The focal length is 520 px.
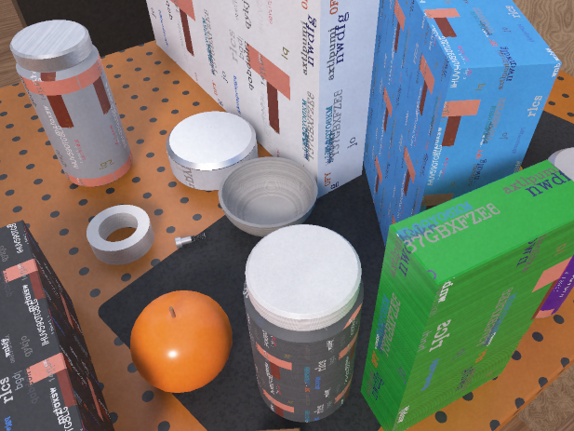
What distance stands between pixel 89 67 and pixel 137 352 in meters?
0.231

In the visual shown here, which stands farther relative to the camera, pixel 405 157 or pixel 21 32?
pixel 21 32

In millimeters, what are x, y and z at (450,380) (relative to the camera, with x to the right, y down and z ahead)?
(99, 100, 313)

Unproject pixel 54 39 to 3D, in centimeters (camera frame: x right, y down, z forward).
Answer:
(-18.1, -13.7, 41.5)

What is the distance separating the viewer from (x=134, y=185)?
0.506 metres

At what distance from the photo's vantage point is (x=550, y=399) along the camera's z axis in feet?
3.441

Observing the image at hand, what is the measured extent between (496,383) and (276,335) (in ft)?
0.621

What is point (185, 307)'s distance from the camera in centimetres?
34.2

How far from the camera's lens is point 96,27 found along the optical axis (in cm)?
162.5

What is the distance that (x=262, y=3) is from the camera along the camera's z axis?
1.335ft

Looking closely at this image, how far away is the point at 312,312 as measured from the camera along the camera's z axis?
254 mm

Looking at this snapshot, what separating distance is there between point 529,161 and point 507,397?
25.7 centimetres

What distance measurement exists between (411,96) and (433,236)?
0.135 meters

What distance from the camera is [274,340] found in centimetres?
27.1

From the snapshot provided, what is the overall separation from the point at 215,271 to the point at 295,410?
5.68 inches

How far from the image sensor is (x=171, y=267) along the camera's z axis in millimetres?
439

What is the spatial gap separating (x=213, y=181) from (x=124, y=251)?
102 mm

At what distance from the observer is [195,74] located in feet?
1.990

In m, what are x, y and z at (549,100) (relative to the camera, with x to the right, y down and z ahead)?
(0.303, -0.133, 0.581)
